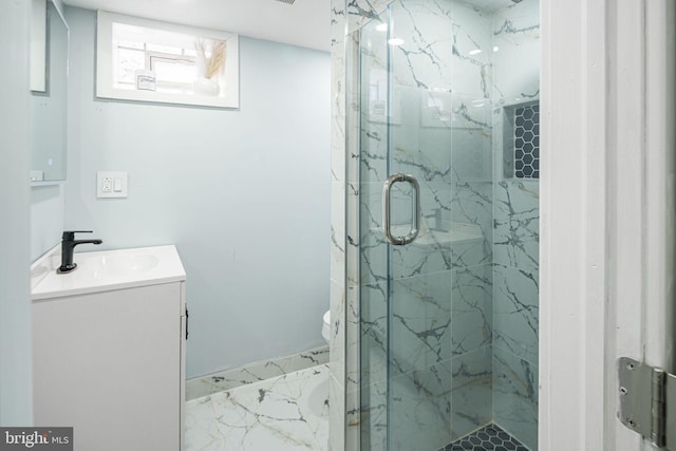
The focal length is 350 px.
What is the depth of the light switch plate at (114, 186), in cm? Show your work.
Edge pixels: (96, 184), (128, 184)
Actual size ≈ 17.0 cm
Apparent size = 128 - 96 = 32 px
Distance from the camera = focal length × actual size / apparent size = 350 × 17.0 / 32 = 185.9 cm
